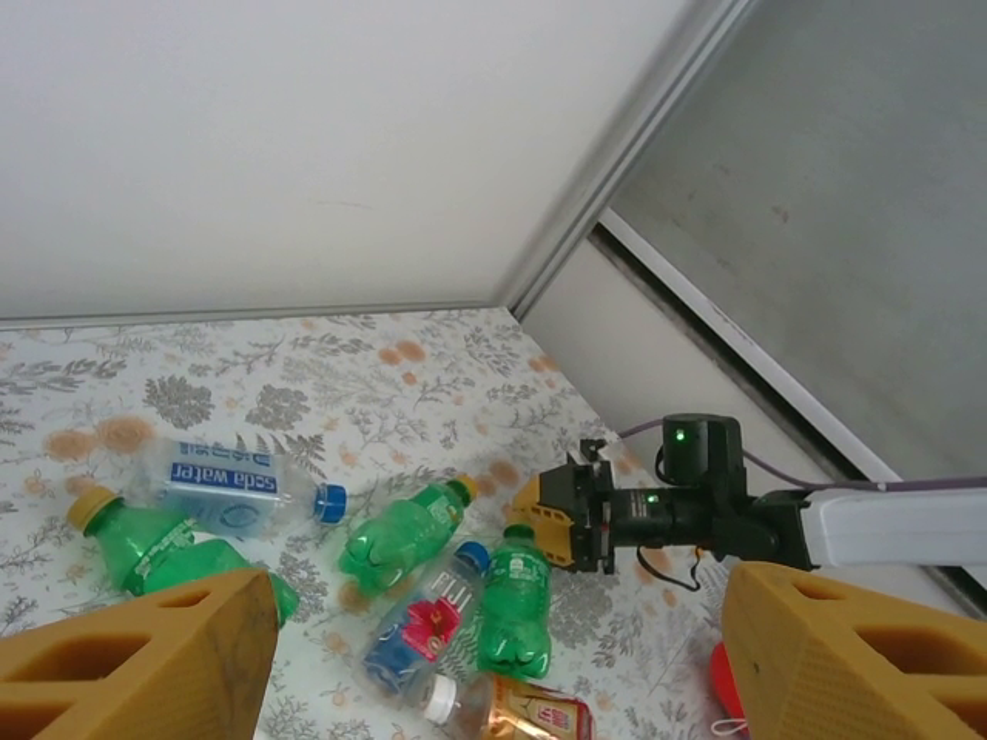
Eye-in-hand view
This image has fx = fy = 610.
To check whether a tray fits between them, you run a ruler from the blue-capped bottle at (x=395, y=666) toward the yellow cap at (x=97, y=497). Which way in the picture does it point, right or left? Left
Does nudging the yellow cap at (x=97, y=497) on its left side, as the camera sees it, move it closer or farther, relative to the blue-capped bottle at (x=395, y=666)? Closer
